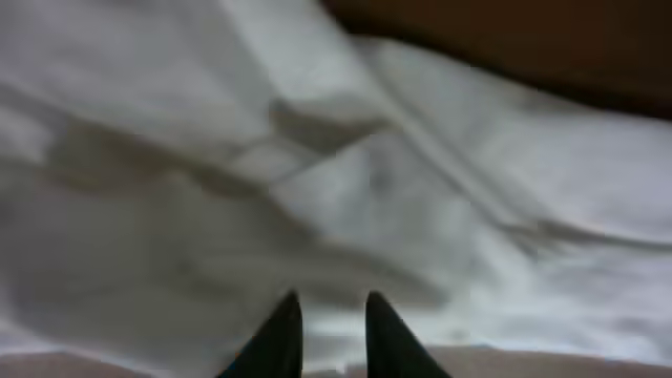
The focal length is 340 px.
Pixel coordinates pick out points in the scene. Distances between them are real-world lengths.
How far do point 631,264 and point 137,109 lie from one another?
25.5 cm

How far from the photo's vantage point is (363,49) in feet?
0.408

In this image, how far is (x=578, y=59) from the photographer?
14.2 cm

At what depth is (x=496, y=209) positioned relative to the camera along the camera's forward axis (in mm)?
165

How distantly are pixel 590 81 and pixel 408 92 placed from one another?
8.2 centimetres

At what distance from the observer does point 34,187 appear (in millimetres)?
126

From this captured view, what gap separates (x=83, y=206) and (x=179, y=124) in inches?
1.98

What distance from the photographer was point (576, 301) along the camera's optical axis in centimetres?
19.3

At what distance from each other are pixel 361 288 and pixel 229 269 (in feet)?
0.207

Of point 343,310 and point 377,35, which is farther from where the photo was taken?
point 343,310

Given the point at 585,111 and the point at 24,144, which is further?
the point at 585,111

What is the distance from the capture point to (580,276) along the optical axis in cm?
18.7

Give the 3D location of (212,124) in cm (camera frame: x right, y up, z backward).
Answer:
(-4.8, 2.5, -13.1)

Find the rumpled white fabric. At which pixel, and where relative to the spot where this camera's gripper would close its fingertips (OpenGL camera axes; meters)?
(420, 189), offset (0.038, 0.034, -0.059)

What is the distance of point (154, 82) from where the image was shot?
0.120m

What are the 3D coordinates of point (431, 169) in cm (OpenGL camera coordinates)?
(4.1, 0.9, -15.2)

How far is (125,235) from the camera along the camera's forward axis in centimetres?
13.9
